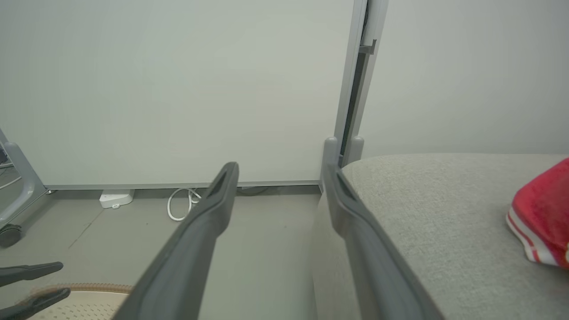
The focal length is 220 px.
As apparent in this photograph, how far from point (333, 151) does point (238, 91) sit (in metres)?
0.33

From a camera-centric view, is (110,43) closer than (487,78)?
Yes

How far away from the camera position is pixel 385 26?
49.4 cm

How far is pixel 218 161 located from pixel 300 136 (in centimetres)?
26.1

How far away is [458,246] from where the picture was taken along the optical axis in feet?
0.64

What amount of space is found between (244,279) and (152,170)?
431 millimetres

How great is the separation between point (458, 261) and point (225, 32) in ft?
1.83

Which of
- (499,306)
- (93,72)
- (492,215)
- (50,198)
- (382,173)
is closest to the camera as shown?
(499,306)

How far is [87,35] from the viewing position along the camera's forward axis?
0.47 meters

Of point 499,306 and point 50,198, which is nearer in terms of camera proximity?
point 499,306

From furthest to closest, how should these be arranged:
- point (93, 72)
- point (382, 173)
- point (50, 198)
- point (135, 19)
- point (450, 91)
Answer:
1. point (50, 198)
2. point (450, 91)
3. point (93, 72)
4. point (135, 19)
5. point (382, 173)

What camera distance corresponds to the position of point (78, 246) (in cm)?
58.1

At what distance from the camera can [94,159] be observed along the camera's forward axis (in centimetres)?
63.5

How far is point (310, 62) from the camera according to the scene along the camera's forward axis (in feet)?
1.73

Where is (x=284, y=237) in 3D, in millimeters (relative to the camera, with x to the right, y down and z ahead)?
(6, 228, 630)

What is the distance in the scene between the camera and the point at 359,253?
67mm

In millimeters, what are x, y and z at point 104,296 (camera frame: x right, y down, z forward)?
(-304, 237, 355)

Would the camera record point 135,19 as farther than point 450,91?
No

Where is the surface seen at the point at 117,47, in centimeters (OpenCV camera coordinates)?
(-38.0, -25.8, 48.5)

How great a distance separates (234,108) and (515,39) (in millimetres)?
747

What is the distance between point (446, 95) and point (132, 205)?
1.03m

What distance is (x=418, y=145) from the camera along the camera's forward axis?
0.67 metres

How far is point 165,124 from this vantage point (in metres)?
0.59
